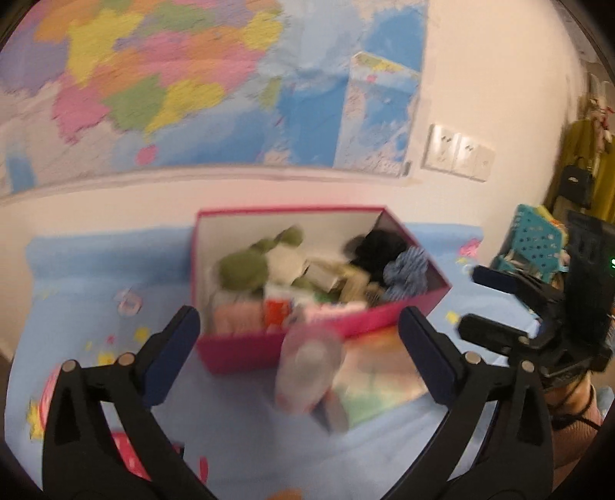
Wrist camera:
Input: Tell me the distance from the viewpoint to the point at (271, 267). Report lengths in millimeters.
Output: about 297 mm
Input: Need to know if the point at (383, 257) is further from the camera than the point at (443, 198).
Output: no
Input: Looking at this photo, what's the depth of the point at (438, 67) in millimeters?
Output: about 278 mm
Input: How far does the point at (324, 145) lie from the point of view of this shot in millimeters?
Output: about 327 mm
